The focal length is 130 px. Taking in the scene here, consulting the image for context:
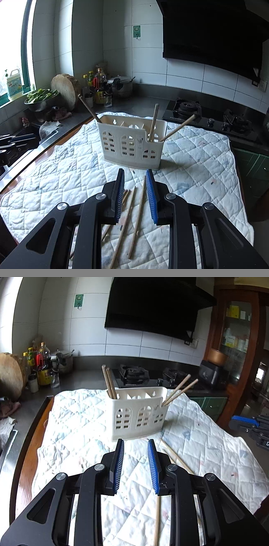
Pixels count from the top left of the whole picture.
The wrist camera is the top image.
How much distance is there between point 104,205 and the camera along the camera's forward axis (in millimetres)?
71

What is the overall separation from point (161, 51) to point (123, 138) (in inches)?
38.60

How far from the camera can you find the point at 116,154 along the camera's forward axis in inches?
15.30

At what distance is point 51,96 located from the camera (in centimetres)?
70.7

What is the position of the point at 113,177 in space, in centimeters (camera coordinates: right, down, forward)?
(-6.4, 12.6, 35.9)

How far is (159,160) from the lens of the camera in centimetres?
37.0

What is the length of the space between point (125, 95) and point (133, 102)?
0.391ft

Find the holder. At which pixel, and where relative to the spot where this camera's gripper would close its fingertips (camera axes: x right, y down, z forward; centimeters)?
(132,145), offset (-0.6, -1.4, 22.4)

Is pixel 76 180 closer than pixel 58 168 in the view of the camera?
Yes

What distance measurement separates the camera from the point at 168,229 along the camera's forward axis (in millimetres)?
224

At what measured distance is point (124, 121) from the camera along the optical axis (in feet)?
1.281

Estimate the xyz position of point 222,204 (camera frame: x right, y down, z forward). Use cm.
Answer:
(25.0, 19.3, 25.7)

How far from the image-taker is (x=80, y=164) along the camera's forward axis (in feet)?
1.326

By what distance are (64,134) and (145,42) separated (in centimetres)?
101.0

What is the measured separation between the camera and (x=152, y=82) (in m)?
1.117

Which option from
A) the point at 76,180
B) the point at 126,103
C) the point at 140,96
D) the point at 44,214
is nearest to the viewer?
the point at 44,214

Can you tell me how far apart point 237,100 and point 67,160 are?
133.1cm

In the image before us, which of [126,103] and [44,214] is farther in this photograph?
[126,103]
